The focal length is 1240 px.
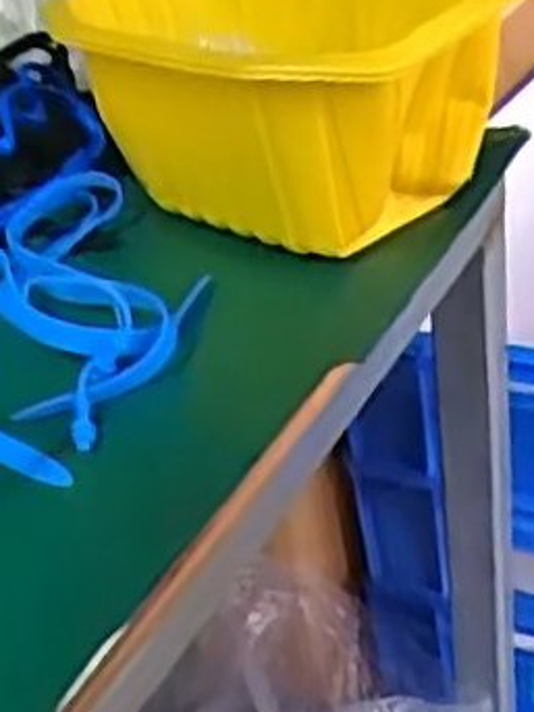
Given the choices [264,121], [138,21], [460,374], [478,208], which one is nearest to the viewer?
[264,121]

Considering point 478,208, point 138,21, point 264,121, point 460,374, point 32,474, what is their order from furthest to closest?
point 460,374, point 138,21, point 478,208, point 264,121, point 32,474

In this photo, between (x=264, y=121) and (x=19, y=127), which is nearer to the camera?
(x=264, y=121)

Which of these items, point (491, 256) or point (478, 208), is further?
point (491, 256)

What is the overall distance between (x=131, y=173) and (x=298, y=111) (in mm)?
195

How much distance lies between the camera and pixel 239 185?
25.29 inches

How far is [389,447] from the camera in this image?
99.0 cm

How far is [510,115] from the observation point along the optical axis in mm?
1214

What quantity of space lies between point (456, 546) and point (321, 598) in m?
0.18

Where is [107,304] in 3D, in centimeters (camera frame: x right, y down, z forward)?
(-7.8, -2.5, 61.8)

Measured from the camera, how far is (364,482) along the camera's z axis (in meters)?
1.01

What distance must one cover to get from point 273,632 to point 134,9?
53.6 centimetres

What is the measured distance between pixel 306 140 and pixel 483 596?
476mm

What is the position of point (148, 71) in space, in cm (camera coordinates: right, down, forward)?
(-5.6, -13.6, 61.7)

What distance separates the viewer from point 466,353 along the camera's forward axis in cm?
85.6

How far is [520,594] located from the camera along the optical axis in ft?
3.38

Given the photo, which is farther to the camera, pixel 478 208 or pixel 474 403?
pixel 474 403

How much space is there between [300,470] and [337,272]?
0.13 metres

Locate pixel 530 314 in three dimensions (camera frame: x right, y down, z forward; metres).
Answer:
(0.257, -0.041, 1.204)

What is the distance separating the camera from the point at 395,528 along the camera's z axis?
1.06 metres

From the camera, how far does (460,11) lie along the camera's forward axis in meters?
0.56

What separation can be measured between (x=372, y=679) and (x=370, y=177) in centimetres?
55.2

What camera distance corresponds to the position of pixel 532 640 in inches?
40.75
